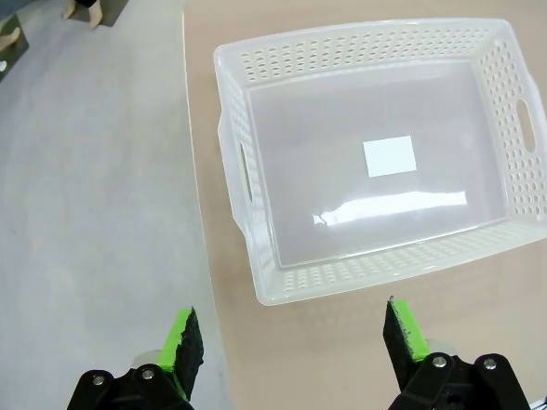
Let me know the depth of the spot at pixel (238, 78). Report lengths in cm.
29.7 centimetres, roughly.
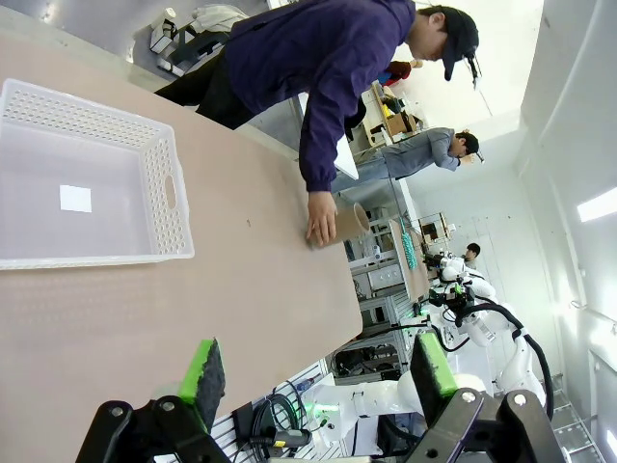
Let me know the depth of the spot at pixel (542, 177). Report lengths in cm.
390.8 centimetres, roughly.
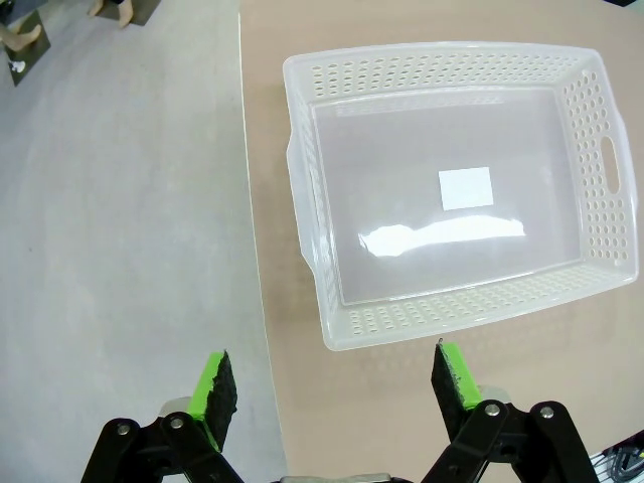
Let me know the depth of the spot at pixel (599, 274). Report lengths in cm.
26.8 centimetres, roughly.
